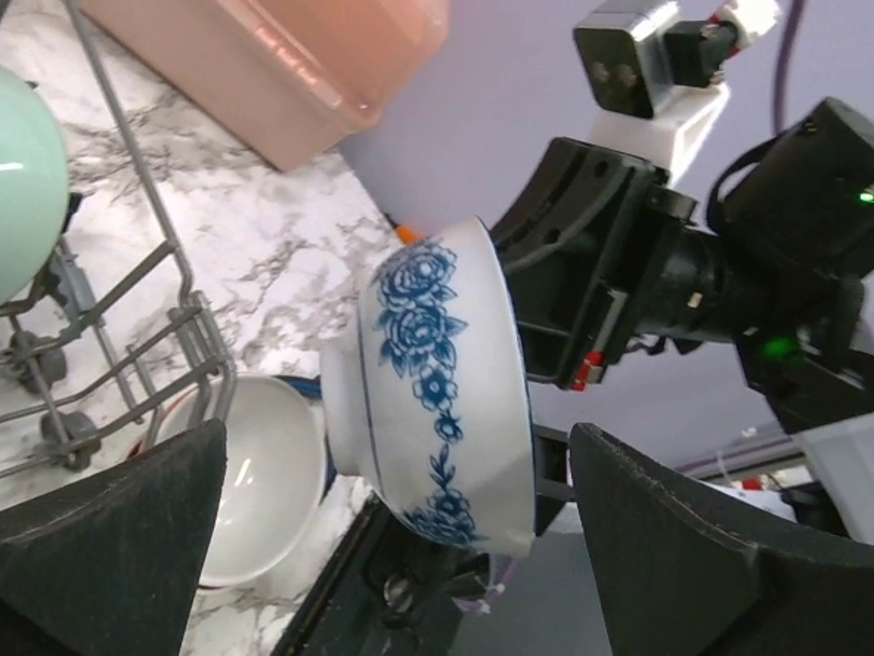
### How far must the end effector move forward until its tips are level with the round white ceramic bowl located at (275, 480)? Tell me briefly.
I'd say 9.3 cm.

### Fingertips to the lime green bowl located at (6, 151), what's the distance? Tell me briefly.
About 20.4 cm.

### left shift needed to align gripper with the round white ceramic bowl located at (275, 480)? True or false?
True

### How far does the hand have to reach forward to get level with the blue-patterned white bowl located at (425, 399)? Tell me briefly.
The blue-patterned white bowl located at (425, 399) is 1.0 cm ahead.

